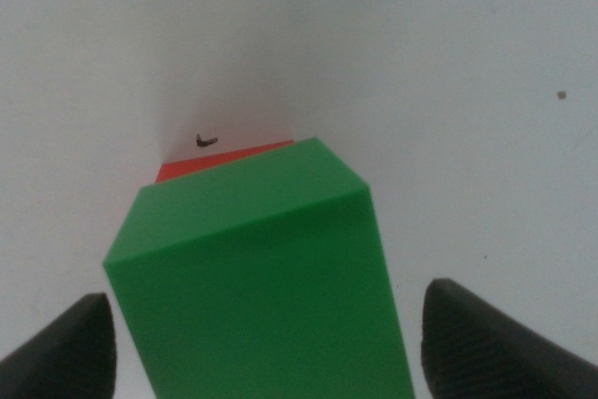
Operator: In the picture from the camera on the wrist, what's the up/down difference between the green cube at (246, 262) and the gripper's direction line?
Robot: Up by 1.8 cm
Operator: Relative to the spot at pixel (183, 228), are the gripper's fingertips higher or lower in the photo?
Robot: Lower
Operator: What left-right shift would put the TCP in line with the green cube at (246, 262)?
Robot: Left by 0.6 cm
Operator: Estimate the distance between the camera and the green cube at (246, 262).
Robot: 11.2 cm
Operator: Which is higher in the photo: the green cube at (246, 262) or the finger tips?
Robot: The green cube at (246, 262)
